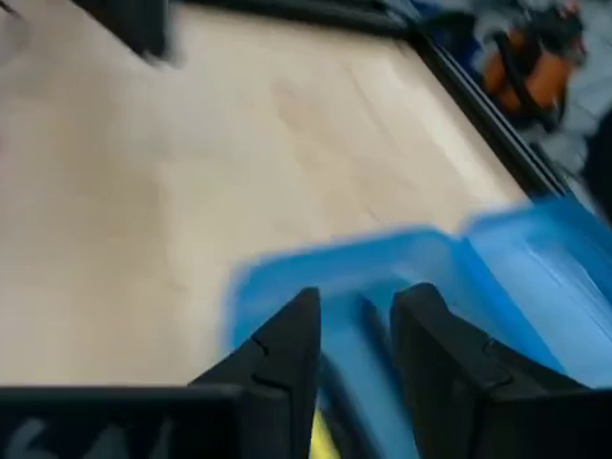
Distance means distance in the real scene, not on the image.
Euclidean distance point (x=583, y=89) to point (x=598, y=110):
0.238 meters.
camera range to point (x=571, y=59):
2.071 meters.
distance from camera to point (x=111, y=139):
0.253 meters.
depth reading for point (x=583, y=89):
2.882 meters.
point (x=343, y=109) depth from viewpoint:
0.352 meters.
